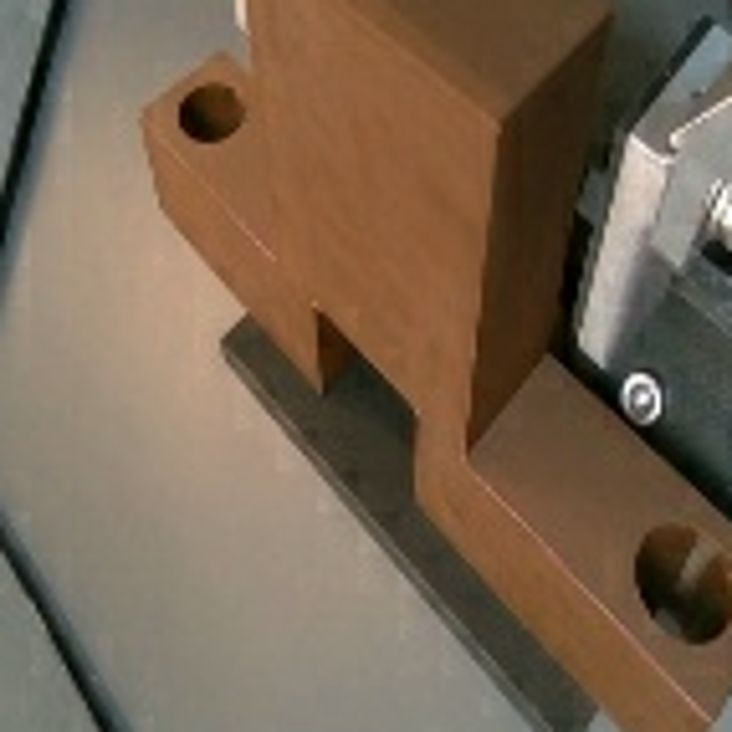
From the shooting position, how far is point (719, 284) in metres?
0.140

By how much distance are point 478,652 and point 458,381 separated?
0.056 metres

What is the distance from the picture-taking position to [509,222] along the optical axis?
5.19 inches

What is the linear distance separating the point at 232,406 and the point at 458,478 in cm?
11.8

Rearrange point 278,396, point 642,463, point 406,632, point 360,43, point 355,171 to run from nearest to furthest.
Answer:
point 360,43, point 355,171, point 642,463, point 278,396, point 406,632

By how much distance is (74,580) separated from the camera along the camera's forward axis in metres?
0.327

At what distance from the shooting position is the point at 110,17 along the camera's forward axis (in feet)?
0.975

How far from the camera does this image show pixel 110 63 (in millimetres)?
299

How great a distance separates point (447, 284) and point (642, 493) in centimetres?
5.8

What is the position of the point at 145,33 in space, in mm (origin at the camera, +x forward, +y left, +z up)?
(287, 80, 91)

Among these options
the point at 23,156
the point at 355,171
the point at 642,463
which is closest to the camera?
the point at 355,171

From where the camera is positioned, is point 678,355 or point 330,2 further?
point 678,355

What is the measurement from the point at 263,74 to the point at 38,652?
0.785ft

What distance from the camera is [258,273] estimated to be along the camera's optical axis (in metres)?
0.209

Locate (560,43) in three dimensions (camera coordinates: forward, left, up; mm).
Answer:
(122, -30, 38)

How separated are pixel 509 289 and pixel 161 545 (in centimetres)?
19.3

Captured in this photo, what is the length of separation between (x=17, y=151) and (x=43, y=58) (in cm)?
3.3

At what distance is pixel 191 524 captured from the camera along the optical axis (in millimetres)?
288

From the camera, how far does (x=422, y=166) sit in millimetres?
133

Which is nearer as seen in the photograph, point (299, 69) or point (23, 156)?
point (299, 69)

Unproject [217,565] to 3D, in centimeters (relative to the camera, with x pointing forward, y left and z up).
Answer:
(28.2, 5.1, -5.2)

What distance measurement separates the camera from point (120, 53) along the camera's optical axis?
11.63 inches

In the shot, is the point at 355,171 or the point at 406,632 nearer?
the point at 355,171
